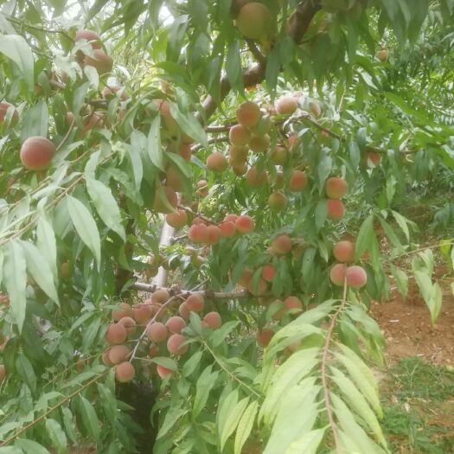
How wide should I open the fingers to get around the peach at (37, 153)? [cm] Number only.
6.5
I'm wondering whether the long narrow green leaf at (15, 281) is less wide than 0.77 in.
no
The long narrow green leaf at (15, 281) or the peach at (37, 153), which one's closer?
long narrow green leaf
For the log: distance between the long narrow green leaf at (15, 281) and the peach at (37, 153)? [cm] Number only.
43.6
